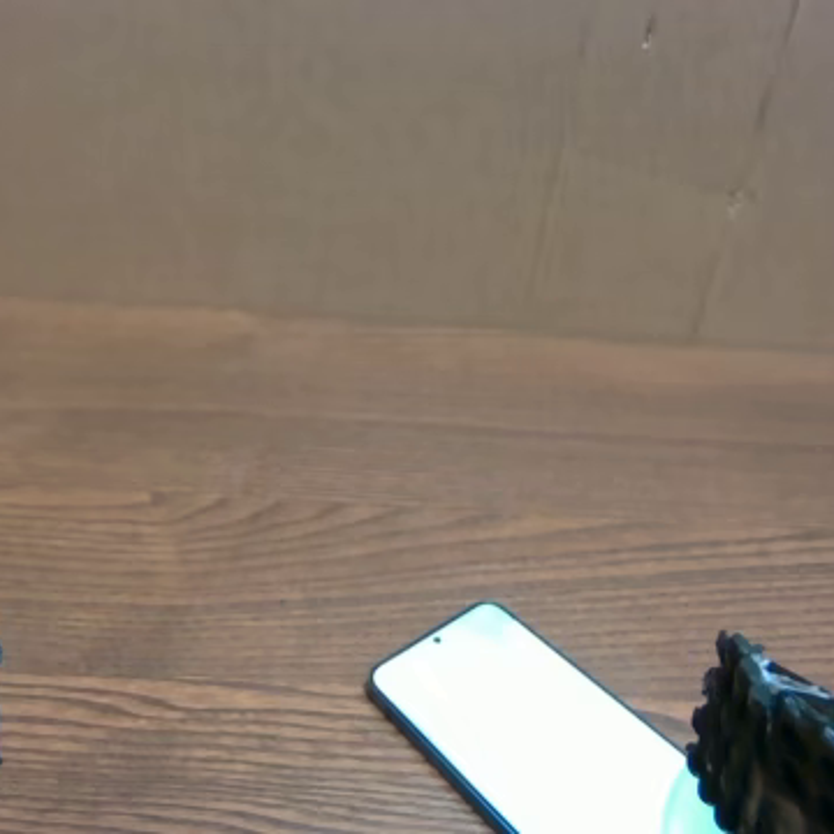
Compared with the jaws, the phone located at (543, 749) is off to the right.
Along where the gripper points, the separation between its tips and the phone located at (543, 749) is 12.3 centimetres.
